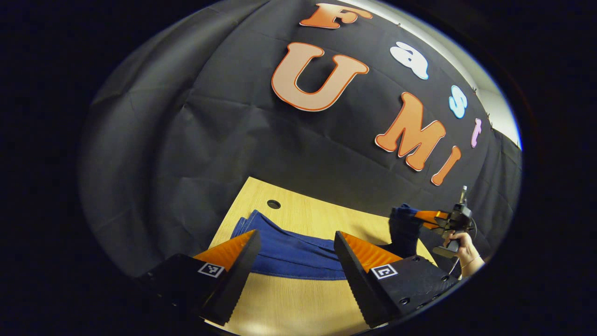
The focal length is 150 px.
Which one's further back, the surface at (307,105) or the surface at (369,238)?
surface at (369,238)
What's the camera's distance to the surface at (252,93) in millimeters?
511
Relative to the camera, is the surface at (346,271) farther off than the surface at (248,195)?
No.
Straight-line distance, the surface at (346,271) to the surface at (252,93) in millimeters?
657
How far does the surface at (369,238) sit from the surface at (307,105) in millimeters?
739
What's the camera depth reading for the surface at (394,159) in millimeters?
651
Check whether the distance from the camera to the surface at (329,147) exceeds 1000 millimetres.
No.
